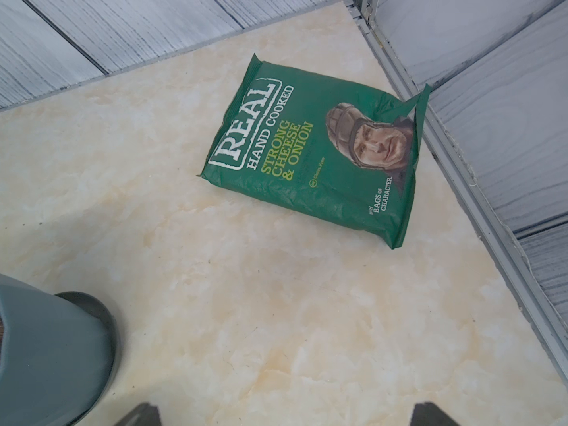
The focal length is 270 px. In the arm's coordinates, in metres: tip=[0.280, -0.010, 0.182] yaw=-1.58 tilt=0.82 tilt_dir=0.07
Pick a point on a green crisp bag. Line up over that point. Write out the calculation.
Green crisp bag: at (317, 143)
Where the gripper would land: (302, 370)
Offset right in the picture: about 0.023 m
Offset up in the picture: about 0.228 m
Picture right, in the arm's axes = (cos(yaw), sin(yaw)) = (cos(-1.58), sin(-1.58)) = (-0.009, -1.000)
Picture up, in the arm's axes = (-sin(yaw), cos(yaw)) = (1.000, -0.009)
Move = offset right * picture right + offset up * picture up = 0.023 * (-0.009, -1.000) + 0.228 * (1.000, -0.009) = (0.228, -0.025) m
Goal = tip + move = (0.280, -0.010) + (0.228, -0.025) = (0.508, -0.035) m
Length of the move = sqrt(0.228^2 + (-0.025)^2) = 0.229 m
Already lined up (within 0.02 m)? 0.229 >= 0.02, so no
